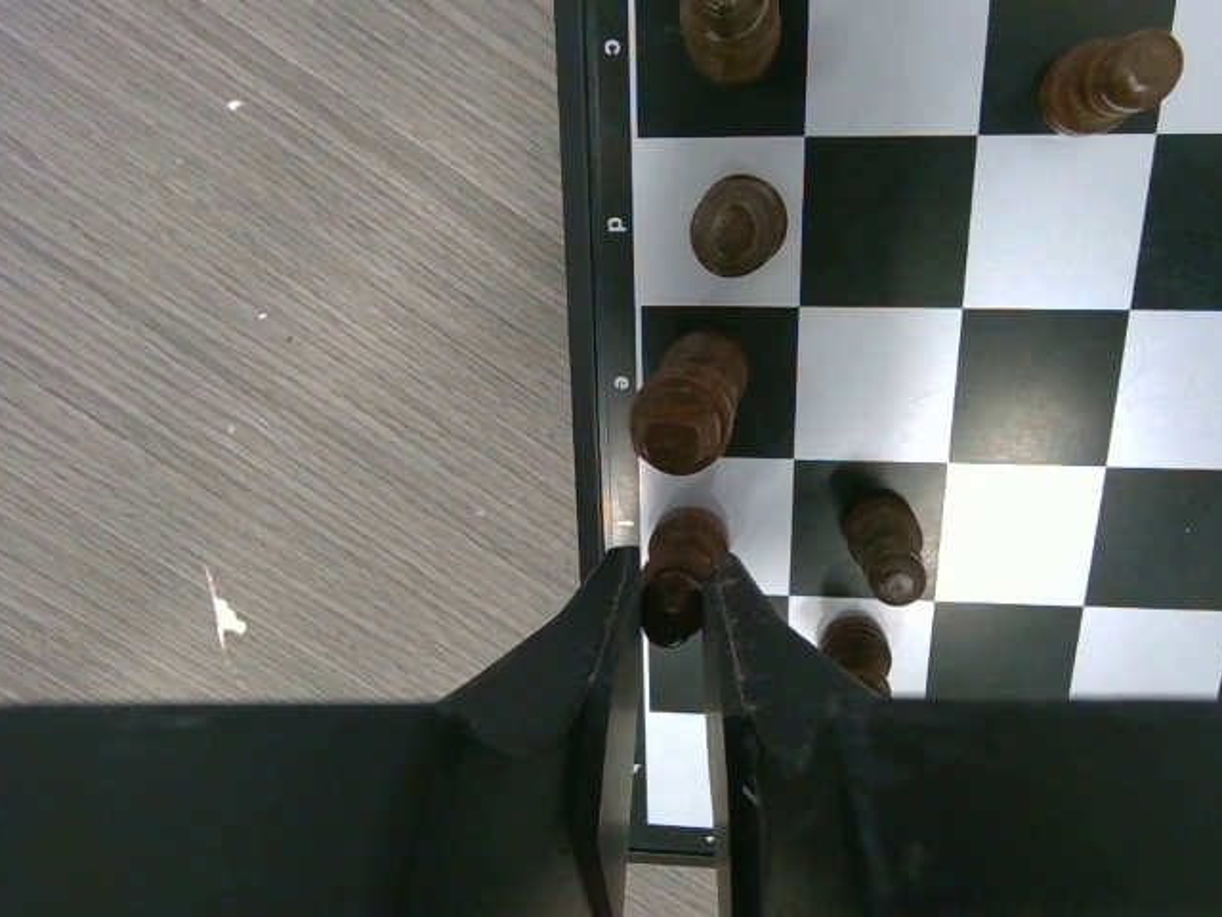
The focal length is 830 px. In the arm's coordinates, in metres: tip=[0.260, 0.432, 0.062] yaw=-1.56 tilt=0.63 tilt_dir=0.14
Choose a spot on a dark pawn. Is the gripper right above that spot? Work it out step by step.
Dark pawn: pixel (1114, 77)
Spot straight below the gripper: (669, 565)
Error right in the picture ≈ 0.070 m
Error up in the picture ≈ 0.082 m
Picture right, in the arm's axes = (cos(yaw), sin(yaw)) = (cos(-1.56), sin(-1.56)) = (0.011, -1.000)
Picture up, in the arm's axes = (-sin(yaw), cos(yaw)) = (1.000, 0.011)
Move = error right × picture right + error up × picture up = 0.070 × (0.011, -1.000) + 0.082 × (1.000, 0.011) = (0.083, -0.069) m
New position = tip + move = (0.260, 0.432) + (0.083, -0.069) = (0.343, 0.363) m
Length of the move = √(0.083² + (-0.069)²) = 0.108 m
Lined up (within 0.02 m)? 0.108 ≥ 0.02, so no
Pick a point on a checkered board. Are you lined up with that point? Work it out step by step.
Checkered board: pixel (1137, 339)
Spot straight below the gripper: (669, 565)
Error right in the picture ≈ 0.088 m
Error up in the picture ≈ 0.040 m
Picture right, in the arm's axes = (cos(yaw), sin(yaw)) = (cos(-1.56), sin(-1.56)) = (0.011, -1.000)
Picture up, in the arm's axes = (-sin(yaw), cos(yaw)) = (1.000, 0.011)
Move = error right × picture right + error up × picture up = 0.088 × (0.011, -1.000) + 0.040 × (1.000, 0.011) = (0.041, -0.088) m
New position = tip + move = (0.260, 0.432) + (0.041, -0.088) = (0.301, 0.344) m
Length of the move = √(0.041² + (-0.088)²) = 0.097 m
Lined up (within 0.02 m)? 0.097 ≥ 0.02, so no
